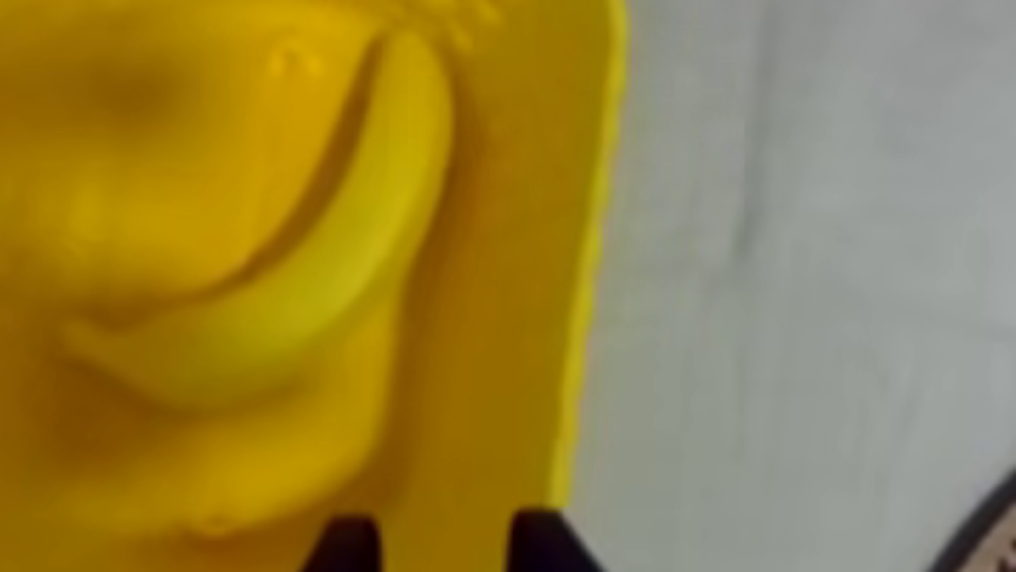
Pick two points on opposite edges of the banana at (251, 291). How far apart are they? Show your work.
Physical span ≈ 14.7 cm
Edge pixels: (139, 393), (452, 110)
Span in the image = √((452 - 139)² + (393 - 110)²) = 422 px
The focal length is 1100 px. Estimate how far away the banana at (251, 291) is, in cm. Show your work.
Depth = focal length × physical span / span in the image = 1100 × 14.7 / 422 = 38.3 cm
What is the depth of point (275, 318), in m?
0.37
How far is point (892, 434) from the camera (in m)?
0.38
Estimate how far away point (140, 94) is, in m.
0.38
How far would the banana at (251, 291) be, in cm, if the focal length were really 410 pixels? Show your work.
Depth = focal length × physical span / span in the image = 410 × 14.7 / 422 = 14.3 cm
